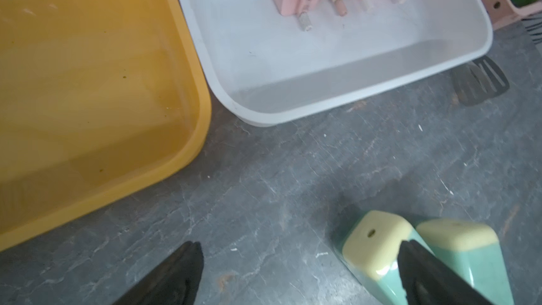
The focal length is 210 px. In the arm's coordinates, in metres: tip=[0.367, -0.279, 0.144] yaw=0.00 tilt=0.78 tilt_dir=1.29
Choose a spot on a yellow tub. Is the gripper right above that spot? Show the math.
Yellow tub: pixel (103, 99)
Going straight down, the gripper lands at: (264, 217)
Gap right in the picture: about -0.161 m
Gap up in the picture: about 0.108 m
Picture right, in the arm's axes = (cos(yaw), sin(yaw)) = (cos(0.00), sin(0.00)) = (1.000, 0.000)
Picture up, in the arm's axes = (-sin(yaw), cos(yaw)) = (0.000, 1.000)
Move = gap right * picture right + gap up * picture up = -0.161 * (1.000, 0.000) + 0.108 * (0.000, 1.000) = (-0.161, 0.108) m
Target = tip + move = (0.367, -0.279) + (-0.161, 0.108) = (0.206, -0.171) m
Distance to move = sqrt((-0.161)^2 + 0.108^2) = 0.194 m
Lined up (within 0.02 m)? 0.194 >= 0.02, so no
